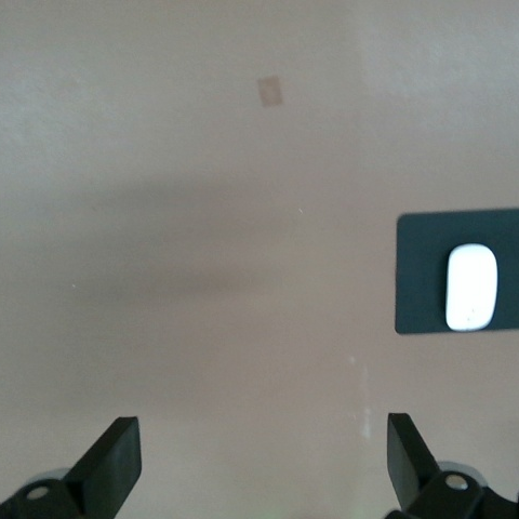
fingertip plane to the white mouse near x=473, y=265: 350 mm
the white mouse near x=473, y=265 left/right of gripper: right
